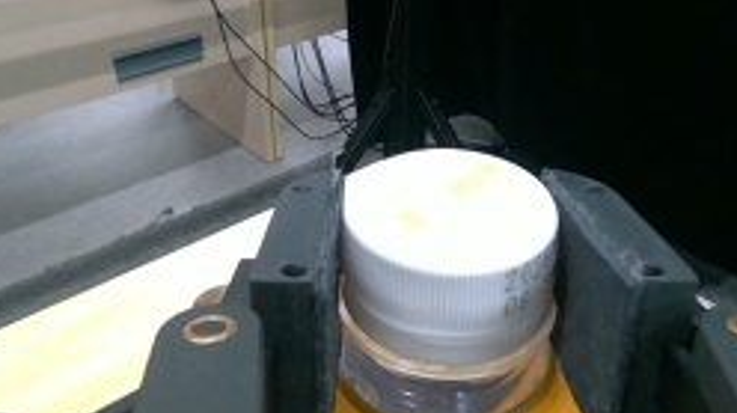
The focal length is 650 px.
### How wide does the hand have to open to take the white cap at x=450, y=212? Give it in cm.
Around 2.8 cm, I'd say.

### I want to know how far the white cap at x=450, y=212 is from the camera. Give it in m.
0.089 m or so.

